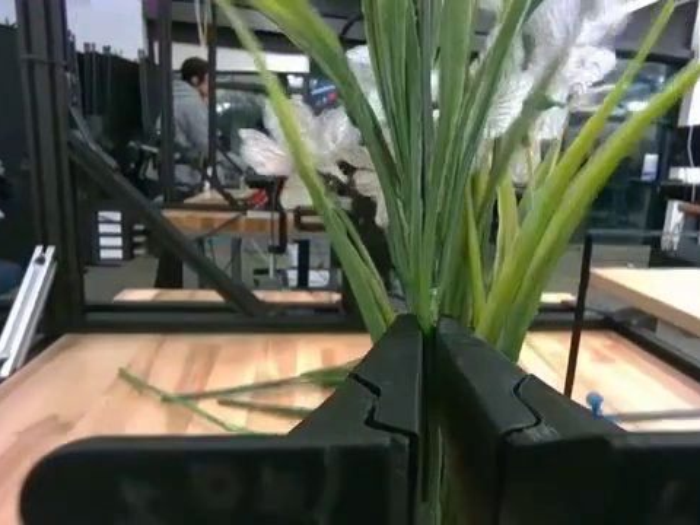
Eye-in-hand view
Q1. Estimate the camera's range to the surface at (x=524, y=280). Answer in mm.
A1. ~120 millimeters.

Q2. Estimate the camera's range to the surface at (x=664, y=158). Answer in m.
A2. ~3.499 meters.

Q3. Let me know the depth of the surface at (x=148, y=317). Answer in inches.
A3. ~23.6 inches.

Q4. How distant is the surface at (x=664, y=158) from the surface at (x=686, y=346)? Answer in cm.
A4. ~371.2 centimeters.

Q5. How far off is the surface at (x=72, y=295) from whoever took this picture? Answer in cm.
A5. ~57.6 centimeters.

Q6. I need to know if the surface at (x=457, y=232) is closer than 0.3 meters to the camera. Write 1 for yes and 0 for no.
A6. 1

